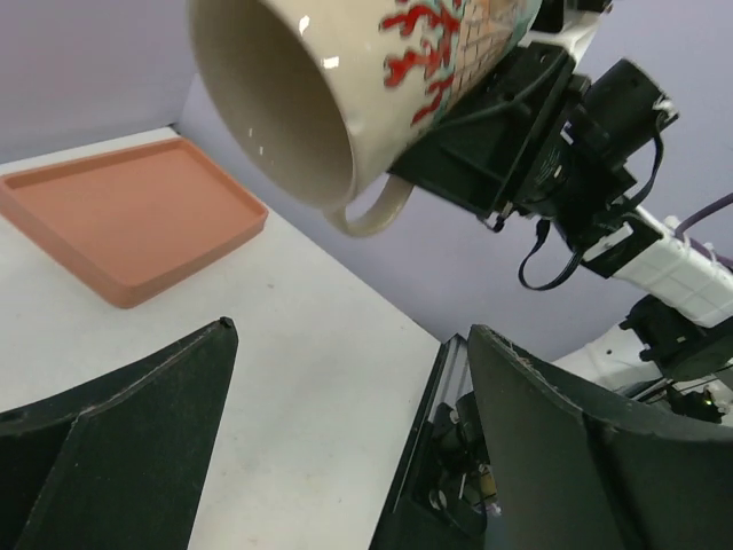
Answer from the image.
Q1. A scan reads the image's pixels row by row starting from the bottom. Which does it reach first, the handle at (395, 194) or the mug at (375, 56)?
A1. the handle

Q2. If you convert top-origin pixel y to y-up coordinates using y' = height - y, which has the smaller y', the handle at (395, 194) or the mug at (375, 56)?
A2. the handle

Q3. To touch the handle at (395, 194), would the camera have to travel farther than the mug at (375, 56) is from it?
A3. yes

